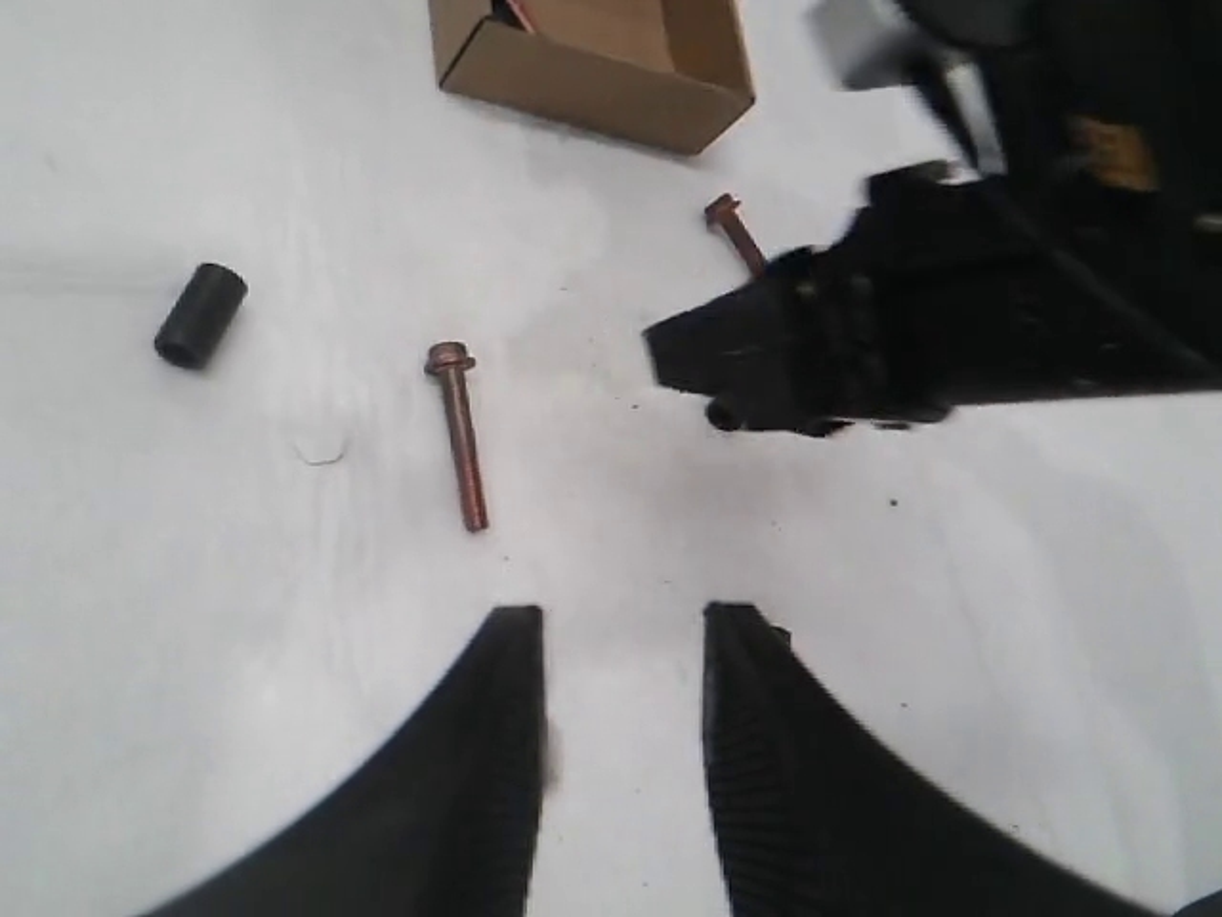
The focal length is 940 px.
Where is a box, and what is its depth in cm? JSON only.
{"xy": [590, 58], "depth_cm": 43.0}
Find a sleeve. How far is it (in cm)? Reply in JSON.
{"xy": [201, 316], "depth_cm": 32.6}
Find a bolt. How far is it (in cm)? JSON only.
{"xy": [459, 436], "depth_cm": 36.5}
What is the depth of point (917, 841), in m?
0.07
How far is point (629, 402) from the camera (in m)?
0.43
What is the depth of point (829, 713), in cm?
8.8
